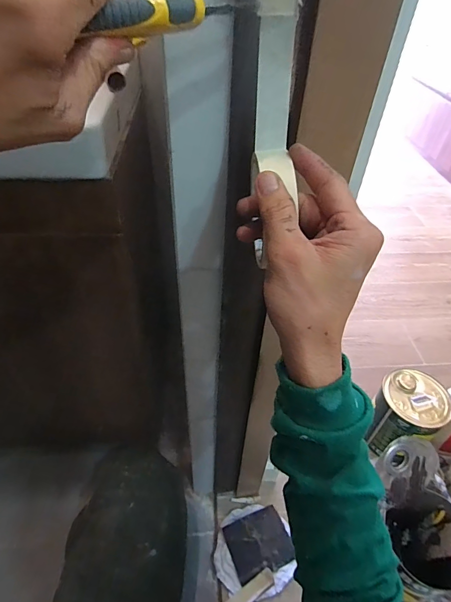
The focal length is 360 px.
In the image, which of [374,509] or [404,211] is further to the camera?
[404,211]

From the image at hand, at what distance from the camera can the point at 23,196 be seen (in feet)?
1.618

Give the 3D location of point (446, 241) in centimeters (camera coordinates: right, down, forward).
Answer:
(106.0, -28.4, 174.0)

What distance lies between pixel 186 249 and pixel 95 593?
561 millimetres

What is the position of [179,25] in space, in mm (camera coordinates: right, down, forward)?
(-26, -157, 207)

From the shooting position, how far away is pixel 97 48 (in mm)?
191

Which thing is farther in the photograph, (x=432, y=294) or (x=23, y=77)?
(x=432, y=294)

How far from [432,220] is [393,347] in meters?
1.055

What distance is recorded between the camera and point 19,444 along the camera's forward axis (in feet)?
3.096

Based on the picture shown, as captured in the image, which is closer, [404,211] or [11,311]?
[11,311]

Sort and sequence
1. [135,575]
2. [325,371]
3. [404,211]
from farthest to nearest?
[404,211]
[135,575]
[325,371]

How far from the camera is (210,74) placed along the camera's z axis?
11.09 inches

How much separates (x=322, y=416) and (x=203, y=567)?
31.02 inches

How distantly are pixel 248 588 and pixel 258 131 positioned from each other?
89.0 cm

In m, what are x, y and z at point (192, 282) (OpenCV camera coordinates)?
(-0.039, -0.022, 0.430)

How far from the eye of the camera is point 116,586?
58.4 centimetres

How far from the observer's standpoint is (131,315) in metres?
0.643

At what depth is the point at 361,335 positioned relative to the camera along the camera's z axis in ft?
4.497

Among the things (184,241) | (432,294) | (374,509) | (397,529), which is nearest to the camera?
(374,509)

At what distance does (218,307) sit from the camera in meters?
0.464

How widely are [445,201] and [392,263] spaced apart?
57.8 cm

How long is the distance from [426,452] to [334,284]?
668mm

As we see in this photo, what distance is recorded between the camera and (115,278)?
1.958ft
